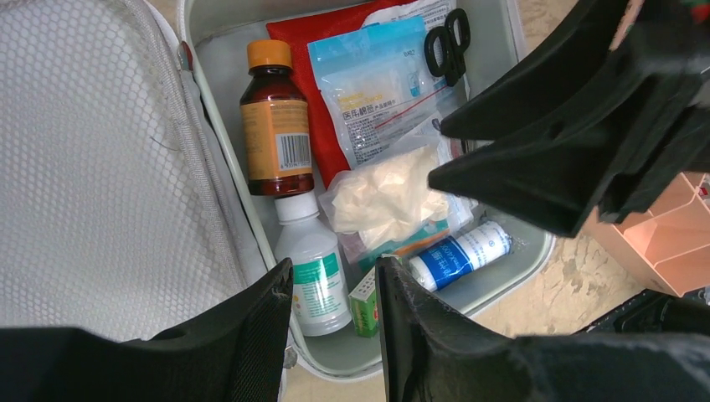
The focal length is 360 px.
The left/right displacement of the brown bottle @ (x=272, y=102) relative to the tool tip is 1.8 inches left.
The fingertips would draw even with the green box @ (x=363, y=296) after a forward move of 1.6 inches.
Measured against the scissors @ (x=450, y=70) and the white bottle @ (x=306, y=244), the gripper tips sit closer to the white bottle.
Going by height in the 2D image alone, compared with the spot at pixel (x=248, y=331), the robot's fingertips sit higher.
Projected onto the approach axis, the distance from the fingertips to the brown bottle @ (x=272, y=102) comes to 4.5 inches.
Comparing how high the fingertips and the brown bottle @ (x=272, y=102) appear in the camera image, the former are lower.
